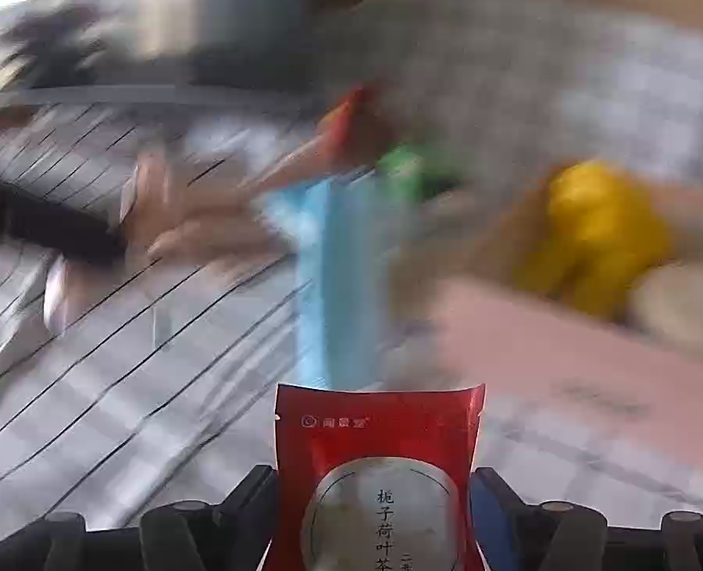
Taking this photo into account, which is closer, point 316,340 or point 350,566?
point 350,566

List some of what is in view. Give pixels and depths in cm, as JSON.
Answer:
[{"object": "knitted doll", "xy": [402, 159], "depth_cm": 42.1}, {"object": "blue face-mask pack", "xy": [336, 284], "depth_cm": 35.2}, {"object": "checked bedsheet", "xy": [113, 409], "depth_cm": 33.1}, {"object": "red tea sachet", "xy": [375, 519], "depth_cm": 11.3}, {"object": "pink box", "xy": [621, 362], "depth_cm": 26.8}]

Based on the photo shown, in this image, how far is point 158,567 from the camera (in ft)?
0.234

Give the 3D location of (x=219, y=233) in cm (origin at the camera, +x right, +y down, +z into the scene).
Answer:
(-10.3, -4.2, 44.7)

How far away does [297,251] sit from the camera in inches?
17.73

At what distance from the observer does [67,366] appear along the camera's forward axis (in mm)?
371

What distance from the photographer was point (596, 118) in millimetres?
440

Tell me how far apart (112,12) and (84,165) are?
0.602 feet

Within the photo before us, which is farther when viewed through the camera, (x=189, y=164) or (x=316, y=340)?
(x=189, y=164)

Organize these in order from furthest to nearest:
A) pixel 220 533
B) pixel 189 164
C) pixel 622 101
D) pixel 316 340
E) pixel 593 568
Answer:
1. pixel 189 164
2. pixel 622 101
3. pixel 316 340
4. pixel 220 533
5. pixel 593 568

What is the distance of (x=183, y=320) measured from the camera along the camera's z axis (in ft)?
1.312

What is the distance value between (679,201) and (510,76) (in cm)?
18.4

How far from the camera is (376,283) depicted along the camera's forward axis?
14.11 inches

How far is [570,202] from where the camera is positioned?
36.7cm

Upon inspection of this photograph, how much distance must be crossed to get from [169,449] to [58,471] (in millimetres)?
71

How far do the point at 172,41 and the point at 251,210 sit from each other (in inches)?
9.08

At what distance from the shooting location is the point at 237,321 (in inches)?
15.40

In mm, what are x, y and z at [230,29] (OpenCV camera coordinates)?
(-109, -232, 483)
